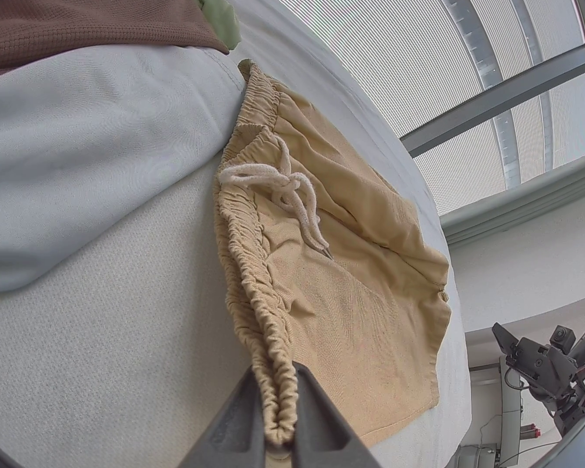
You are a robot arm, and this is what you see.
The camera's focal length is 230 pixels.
What's the camera depth reading for point <313, 132>?
Answer: 0.178 metres
What's the camera depth reading for point <204, 58>?
Answer: 0.137 metres
What's the camera depth reading for point <213, 265>?
Answer: 0.127 metres
What's the camera depth reading for point <385, 107>?
Answer: 1.202 metres
What's the camera depth reading for point <84, 298>?
Answer: 0.071 metres
What's the camera depth reading for point <331, 239>?
Answer: 0.216 metres
Measure the straight-line distance from point <385, 107> to point <84, 298>.
Answer: 1.515 metres
Looking at this photo, what's the depth of point <253, 89>?
Answer: 0.164 metres
